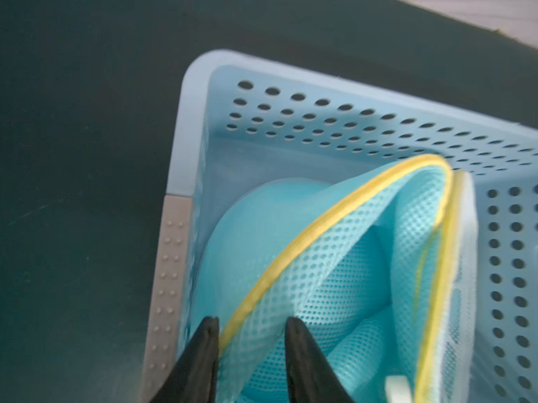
In the photo, the light blue basket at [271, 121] is found to the right of the gripper.
In the tool frame, the up-or-down offset from the tool line to the light blue basket is 0.06 m up.
The light blue basket lies ahead of the gripper tips, along the gripper axis, by 0.10 m.
